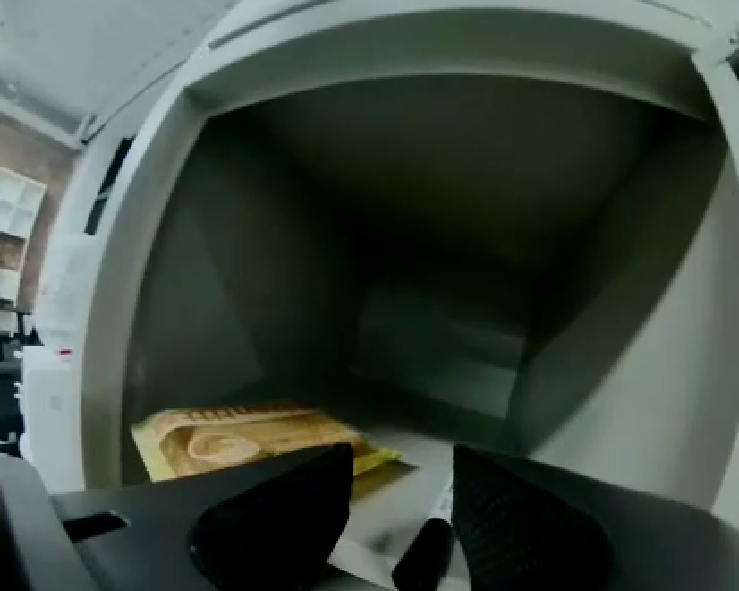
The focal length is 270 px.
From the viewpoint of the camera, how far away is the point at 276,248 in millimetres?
277

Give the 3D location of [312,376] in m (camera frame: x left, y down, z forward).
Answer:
(0.085, 0.118, 0.383)

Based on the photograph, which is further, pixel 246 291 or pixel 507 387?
pixel 507 387

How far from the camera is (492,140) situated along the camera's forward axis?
0.471 ft

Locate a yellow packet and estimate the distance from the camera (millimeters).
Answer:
(246, 437), 136 millimeters

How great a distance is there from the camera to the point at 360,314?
494 millimetres

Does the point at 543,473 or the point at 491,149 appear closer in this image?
the point at 543,473

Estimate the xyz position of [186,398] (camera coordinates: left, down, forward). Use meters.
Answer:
(0.156, 0.084, 0.201)

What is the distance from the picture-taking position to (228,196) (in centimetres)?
21.2

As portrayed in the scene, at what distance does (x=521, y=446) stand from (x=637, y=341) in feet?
0.725

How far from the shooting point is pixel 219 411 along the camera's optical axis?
0.522ft

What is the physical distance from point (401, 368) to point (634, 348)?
0.381m

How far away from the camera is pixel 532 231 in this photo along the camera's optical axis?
0.825ft

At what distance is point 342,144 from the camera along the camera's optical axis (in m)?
0.201

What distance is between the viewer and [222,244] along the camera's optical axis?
218 millimetres

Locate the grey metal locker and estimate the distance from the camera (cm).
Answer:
(627, 312), 11.5 cm

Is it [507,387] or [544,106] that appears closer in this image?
[544,106]

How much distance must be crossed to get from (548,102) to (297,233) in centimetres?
26.3

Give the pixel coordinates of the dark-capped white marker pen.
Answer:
[419, 556]

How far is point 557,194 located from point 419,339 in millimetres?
326
